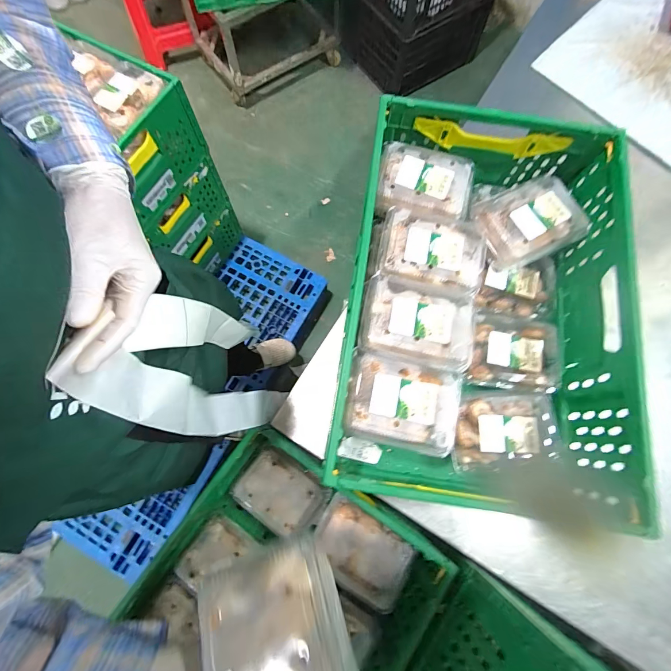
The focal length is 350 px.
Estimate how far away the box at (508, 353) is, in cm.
61.1
